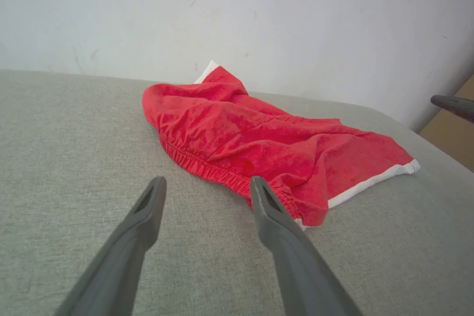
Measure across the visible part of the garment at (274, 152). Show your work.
Actual size ~ 26.5 cm
Edge pixels: (143, 97), (363, 189)
Size in pixels = sqrt((363 - 143)**2 + (189 - 97)**2) = 238 px
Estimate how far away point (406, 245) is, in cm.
20.6
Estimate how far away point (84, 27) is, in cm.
43.2
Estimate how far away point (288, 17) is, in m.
0.518
